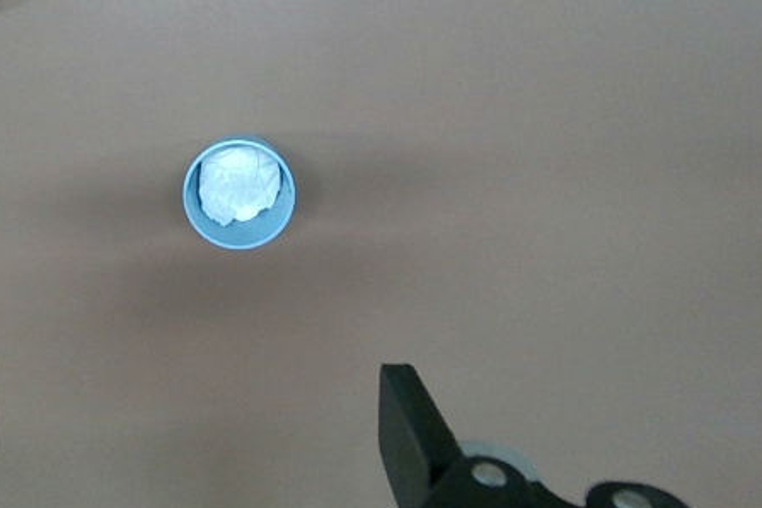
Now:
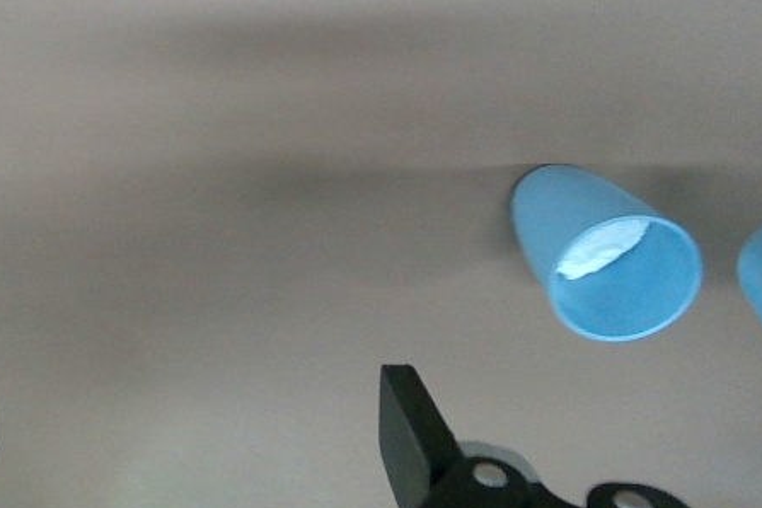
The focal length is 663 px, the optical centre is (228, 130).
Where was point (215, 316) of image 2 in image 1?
[434, 316]
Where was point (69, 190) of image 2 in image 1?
[312, 211]
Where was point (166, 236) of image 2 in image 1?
[393, 246]
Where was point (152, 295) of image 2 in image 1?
[380, 301]
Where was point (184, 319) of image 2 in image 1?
[407, 322]
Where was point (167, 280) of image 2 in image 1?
[393, 286]
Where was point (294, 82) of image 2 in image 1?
[495, 108]
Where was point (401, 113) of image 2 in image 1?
[580, 128]
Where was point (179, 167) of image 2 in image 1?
[405, 185]
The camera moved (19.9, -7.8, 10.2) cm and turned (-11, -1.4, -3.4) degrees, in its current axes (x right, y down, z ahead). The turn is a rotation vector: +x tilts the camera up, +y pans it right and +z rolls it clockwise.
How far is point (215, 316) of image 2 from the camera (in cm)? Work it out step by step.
Match in image 1: (434, 316)
Lens distortion: small
Corrected for the turn = (434, 316) rotated by (11, 1.4, 3.4) degrees = (437, 197)
Disparity in x = 437 - 215 = 222 px
Pixels from centre = 437 - 228 = 209 px
Depth = (focal length * move right - pixels from centre * move ahead) / disparity = (663 * 19.9 - 209 * 10.2) / 222 = (13193.7 - 2131.8) / 222 = 11061.9 / 222 = 49.8 cm
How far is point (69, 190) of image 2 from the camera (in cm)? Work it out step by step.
Match in image 1: (312, 211)
Lens distortion: small
Corrected for the turn = (312, 211) rotated by (11, 1.4, 3.4) degrees = (327, 89)
Disparity in x = 327 - 69 = 258 px
Pixels from centre = 327 - 228 = 99 px
Depth = (focal length * move right - pixels from centre * move ahead) / disparity = (663 * 19.9 - 99 * 10.2) / 258 = (13193.7 - 1009.8) / 258 = 12183.9 / 258 = 47.2 cm
